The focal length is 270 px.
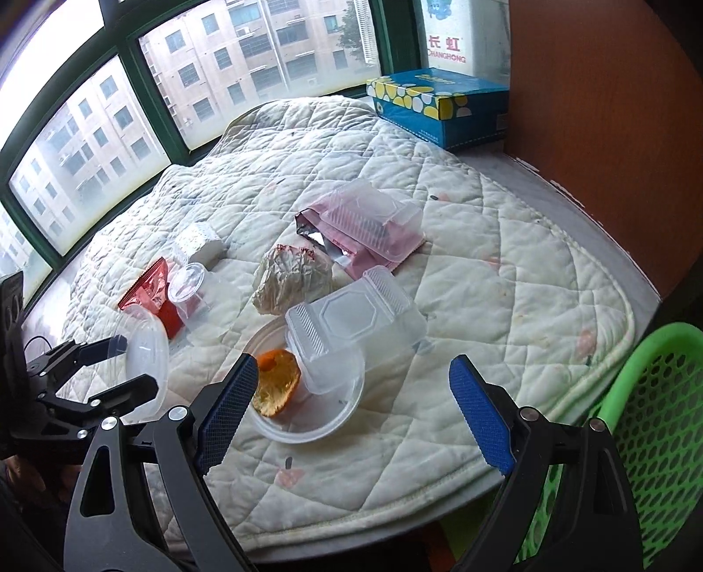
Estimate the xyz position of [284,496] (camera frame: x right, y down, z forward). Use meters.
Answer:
(-0.046, 0.139, 0.133)

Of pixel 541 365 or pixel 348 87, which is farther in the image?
pixel 348 87

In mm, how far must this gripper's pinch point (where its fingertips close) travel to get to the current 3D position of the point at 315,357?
27

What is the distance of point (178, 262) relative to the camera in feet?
0.904

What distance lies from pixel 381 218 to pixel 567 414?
21.9cm

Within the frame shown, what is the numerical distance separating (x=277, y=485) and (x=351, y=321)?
0.124m

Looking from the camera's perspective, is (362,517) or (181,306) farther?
(181,306)

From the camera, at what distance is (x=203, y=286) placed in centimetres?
20.1

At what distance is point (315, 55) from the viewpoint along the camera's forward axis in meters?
0.493

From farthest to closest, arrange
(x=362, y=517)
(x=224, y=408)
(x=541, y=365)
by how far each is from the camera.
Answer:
(x=541, y=365) → (x=362, y=517) → (x=224, y=408)

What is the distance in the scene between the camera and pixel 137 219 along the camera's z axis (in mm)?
432

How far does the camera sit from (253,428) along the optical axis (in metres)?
0.166

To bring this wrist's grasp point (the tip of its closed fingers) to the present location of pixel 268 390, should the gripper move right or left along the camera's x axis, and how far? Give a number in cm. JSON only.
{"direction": "left", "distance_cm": 5.7}

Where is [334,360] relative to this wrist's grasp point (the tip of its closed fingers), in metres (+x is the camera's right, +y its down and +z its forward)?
(-0.012, 0.007, 0.022)

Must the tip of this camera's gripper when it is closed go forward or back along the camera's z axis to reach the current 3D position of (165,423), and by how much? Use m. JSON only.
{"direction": "back", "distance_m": 0.069}

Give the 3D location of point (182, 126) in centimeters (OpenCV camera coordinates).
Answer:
(-42.3, -39.1, 48.7)

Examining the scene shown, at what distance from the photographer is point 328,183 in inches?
12.68

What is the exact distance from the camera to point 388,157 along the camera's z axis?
331 millimetres

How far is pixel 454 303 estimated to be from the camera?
0.193 metres

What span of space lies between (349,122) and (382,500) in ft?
1.715

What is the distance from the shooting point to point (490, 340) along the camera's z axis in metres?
0.170

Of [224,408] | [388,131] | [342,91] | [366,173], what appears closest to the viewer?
[224,408]

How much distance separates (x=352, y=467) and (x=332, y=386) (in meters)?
0.054

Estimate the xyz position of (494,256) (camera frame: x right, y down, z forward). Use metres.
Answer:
(0.121, -0.024, 0.210)

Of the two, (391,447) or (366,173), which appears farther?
(366,173)

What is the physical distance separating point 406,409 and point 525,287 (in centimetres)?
13.3

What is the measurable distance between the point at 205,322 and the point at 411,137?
1.227 ft
